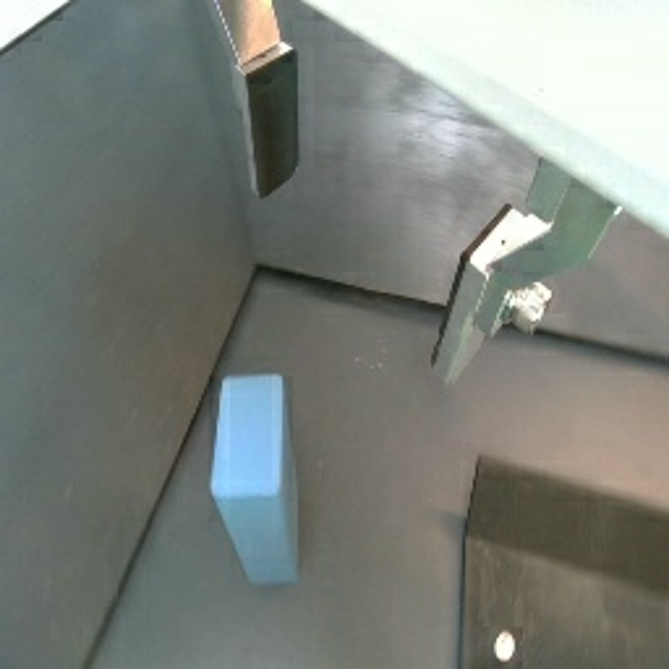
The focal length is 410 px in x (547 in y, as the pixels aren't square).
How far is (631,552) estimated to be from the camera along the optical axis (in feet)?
0.806

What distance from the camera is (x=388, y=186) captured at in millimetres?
364

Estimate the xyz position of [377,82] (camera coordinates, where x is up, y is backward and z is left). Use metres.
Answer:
(0.170, -0.362, -0.045)

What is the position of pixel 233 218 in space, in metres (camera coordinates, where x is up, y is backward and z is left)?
(0.084, -0.383, 0.087)

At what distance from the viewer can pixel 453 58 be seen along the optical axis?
0.072 m

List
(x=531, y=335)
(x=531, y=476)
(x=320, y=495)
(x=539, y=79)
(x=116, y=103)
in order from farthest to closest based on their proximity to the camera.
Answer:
1. (x=531, y=335)
2. (x=116, y=103)
3. (x=320, y=495)
4. (x=531, y=476)
5. (x=539, y=79)

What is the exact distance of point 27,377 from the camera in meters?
0.240

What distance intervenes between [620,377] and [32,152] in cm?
45.3

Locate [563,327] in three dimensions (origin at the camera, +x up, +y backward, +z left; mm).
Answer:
(6, -343, -200)

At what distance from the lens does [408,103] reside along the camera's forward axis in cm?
35.7

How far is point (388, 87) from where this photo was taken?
1.182ft

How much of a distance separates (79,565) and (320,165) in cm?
29.4

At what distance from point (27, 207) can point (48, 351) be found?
0.071 m

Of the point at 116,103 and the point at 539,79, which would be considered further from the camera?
the point at 116,103

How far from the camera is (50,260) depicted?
26.1 cm

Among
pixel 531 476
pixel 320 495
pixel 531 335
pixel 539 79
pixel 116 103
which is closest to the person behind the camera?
pixel 539 79

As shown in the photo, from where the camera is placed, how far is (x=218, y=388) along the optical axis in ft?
1.100

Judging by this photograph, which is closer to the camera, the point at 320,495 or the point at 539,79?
the point at 539,79

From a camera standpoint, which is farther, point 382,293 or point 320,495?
point 382,293

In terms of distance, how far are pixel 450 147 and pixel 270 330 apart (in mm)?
197

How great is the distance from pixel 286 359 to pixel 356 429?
0.077m

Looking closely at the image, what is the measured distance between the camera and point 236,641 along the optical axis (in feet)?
0.804

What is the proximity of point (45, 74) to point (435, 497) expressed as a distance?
1.151 ft
